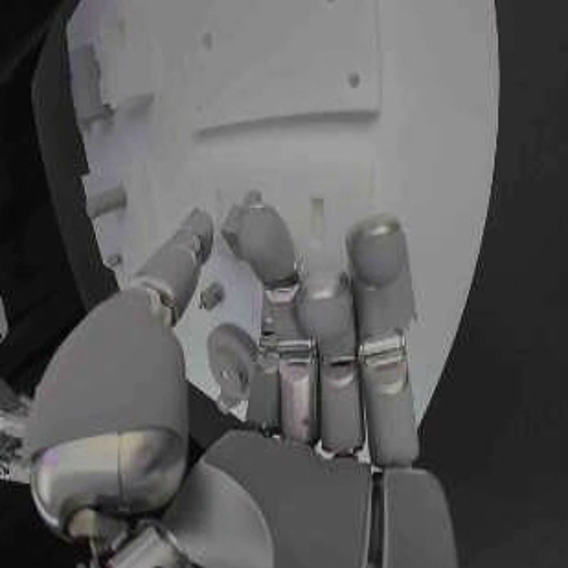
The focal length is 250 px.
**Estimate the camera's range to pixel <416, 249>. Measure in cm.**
~11.2 cm

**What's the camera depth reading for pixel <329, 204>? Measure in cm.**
~11.1 cm

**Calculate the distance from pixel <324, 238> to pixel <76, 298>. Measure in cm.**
~166.8 cm

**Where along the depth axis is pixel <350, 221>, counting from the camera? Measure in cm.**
~10.9 cm

